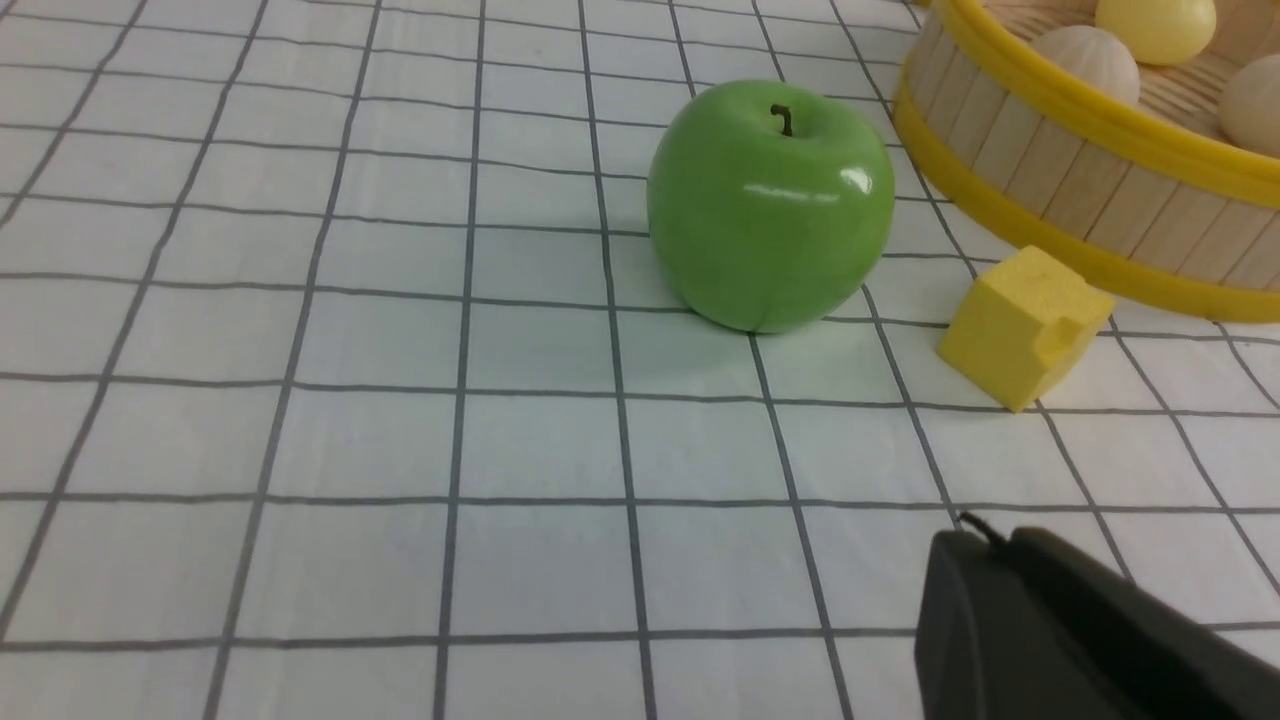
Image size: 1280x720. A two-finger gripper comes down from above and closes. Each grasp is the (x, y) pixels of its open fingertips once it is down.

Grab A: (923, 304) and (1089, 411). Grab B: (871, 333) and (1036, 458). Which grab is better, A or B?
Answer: A

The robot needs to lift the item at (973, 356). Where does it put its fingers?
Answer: [[942, 290], [1099, 403]]

